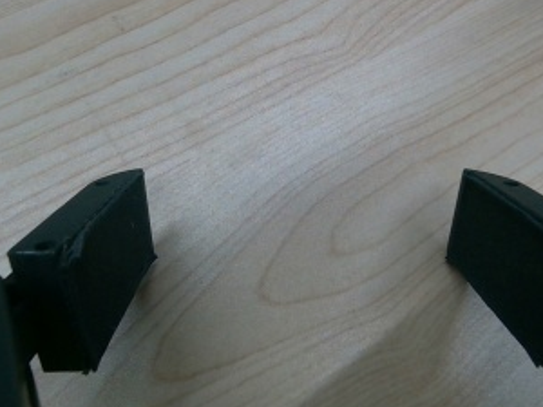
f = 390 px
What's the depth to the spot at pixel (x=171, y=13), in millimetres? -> About 138 millimetres from the camera.
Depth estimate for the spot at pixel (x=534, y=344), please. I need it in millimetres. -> It's about 68 millimetres away.
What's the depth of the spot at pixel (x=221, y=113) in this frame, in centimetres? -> Its depth is about 12.0 centimetres.
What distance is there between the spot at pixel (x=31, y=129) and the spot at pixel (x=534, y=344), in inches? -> Roughly 5.4 inches.
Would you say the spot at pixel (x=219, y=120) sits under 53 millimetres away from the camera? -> no
